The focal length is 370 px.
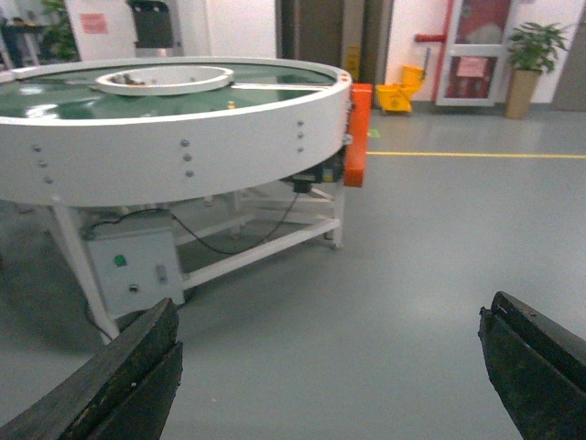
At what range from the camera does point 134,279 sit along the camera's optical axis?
1.233 meters

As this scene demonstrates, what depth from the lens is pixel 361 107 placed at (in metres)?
1.538

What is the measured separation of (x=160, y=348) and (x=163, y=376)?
0.017m

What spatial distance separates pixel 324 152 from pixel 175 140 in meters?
0.557

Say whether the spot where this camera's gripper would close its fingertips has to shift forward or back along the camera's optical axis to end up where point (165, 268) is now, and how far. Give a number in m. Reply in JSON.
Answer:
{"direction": "forward", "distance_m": 1.158}

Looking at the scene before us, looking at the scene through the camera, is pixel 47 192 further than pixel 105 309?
No

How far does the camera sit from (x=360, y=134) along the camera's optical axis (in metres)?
1.555

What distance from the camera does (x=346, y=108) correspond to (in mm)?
1489

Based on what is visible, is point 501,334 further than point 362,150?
No

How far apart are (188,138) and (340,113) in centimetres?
63.1

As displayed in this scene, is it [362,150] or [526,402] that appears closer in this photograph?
[526,402]

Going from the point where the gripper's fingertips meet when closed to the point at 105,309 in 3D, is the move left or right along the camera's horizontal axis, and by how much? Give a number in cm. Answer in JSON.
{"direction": "left", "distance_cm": 68.2}

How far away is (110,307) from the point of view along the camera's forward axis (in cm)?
126.0

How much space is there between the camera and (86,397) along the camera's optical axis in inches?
2.64

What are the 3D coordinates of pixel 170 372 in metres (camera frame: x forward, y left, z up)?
(0.103, 0.036, -0.040)

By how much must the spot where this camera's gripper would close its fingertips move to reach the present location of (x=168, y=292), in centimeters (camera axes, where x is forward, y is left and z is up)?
(121.4, 48.0, -20.6)

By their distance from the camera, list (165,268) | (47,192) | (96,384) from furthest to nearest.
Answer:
(165,268) → (47,192) → (96,384)

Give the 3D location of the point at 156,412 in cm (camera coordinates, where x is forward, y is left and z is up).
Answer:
(9.8, 3.9, -4.9)

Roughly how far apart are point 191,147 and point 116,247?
0.422 metres

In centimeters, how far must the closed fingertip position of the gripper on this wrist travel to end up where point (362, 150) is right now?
152.4

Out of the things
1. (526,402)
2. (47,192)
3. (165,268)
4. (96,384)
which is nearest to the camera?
(96,384)

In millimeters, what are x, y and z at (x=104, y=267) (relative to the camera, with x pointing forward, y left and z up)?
(1175, 627, -123)

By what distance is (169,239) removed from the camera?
3.989 ft

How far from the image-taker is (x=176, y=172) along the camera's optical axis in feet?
3.399

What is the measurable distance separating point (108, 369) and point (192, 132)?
1.015 meters

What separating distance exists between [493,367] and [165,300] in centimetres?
9.0

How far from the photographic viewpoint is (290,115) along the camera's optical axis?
1.160 metres
